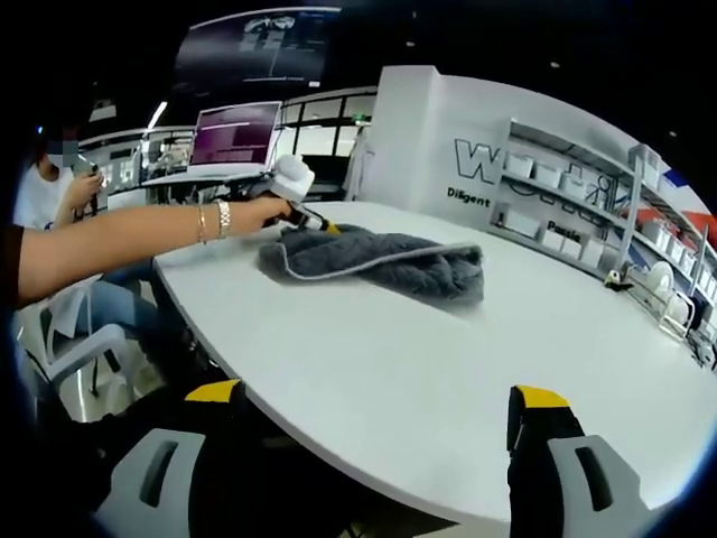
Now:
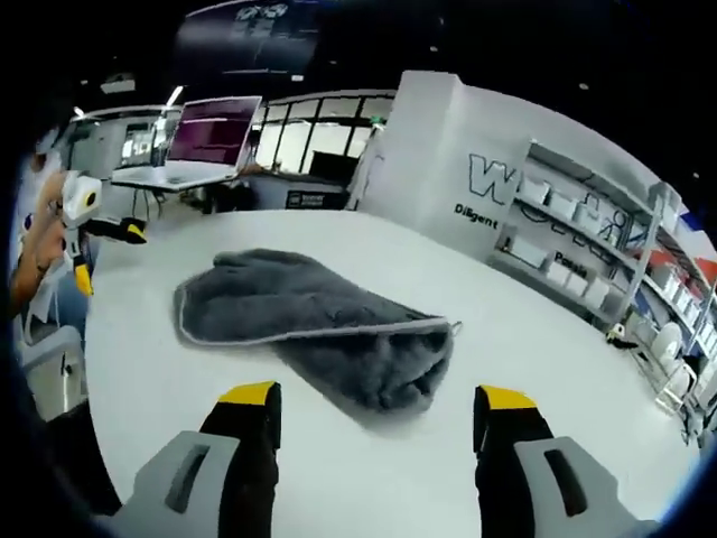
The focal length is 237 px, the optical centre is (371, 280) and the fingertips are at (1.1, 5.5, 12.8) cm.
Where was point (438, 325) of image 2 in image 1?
[473, 246]
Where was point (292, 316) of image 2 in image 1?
[375, 248]
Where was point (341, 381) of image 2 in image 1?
[420, 284]
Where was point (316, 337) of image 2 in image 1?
[397, 260]
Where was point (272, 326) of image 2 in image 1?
[362, 257]
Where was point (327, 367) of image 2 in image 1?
[408, 277]
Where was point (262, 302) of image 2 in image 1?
[350, 240]
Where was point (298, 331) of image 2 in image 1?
[384, 256]
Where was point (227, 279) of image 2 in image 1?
[304, 237]
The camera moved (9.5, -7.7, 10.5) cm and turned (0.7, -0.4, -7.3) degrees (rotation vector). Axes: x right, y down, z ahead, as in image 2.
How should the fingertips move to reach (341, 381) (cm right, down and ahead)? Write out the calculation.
Same point in image 1: (420, 284)
Lens distortion: too large to triangulate
Estimated depth ~ 20.3 cm
Right of the camera ~ -2.8 cm
Down from the camera ~ 9.3 cm
Offset = (right, down, depth) - fingertips = (-2.8, 9.3, 20.3) - (1.1, 5.5, 12.8) = (-3.9, 3.8, 7.5) cm
Would closing now pinch that exact spot? no
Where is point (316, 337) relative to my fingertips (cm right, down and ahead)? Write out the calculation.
Same point in image 1: (397, 260)
Lens distortion: small
With the camera's turn undone = (397, 260) rotated by (-0.7, 0.4, 7.3) degrees = (401, 266)
Shift in x = 401 - 316 = 85 px
Pixels from centre = 401 - 371 = 30 px
Depth = (focal length * move right - pixels from centre * move ahead) / shift = (237 * 9.5 - 30 * 10.5) / 85 = (2251.5 - 315) / 85 = 1936.5 / 85 = 22.8 cm
Right of the camera ~ -5.5 cm
Down from the camera ~ 5.8 cm
Offset = (right, down, depth) - fingertips = (-5.5, 5.8, 22.8) - (1.1, 5.5, 12.8) = (-6.6, 0.3, 10.0) cm
Would closing now pinch that exact spot? no
